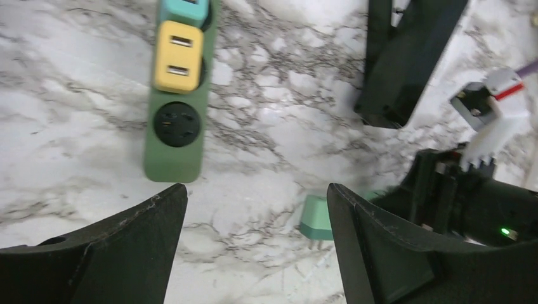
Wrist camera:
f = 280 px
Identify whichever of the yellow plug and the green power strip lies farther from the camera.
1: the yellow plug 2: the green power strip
2
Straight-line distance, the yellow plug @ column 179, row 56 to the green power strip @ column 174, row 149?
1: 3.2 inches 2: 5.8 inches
1
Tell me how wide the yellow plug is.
1.1 inches.
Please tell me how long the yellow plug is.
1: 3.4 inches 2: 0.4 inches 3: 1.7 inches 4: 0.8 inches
3
